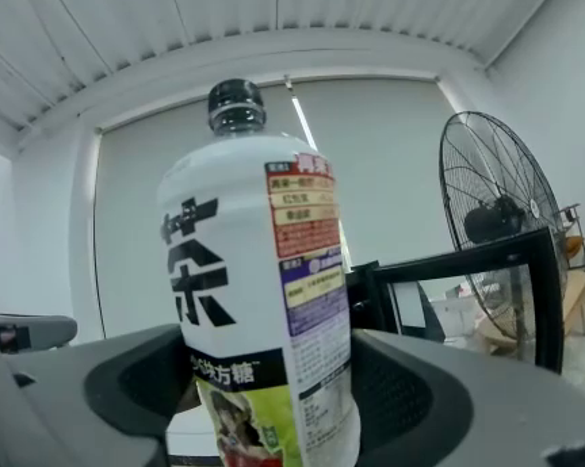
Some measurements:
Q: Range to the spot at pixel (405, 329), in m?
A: Approx. 0.465m.
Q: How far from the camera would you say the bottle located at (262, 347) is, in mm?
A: Approx. 57mm.
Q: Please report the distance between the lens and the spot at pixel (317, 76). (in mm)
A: Approx. 1553mm.
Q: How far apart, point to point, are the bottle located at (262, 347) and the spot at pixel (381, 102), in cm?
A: Approx. 210.3cm.
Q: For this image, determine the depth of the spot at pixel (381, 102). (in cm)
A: Approx. 158.4cm.
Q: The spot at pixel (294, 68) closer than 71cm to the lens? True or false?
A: False.
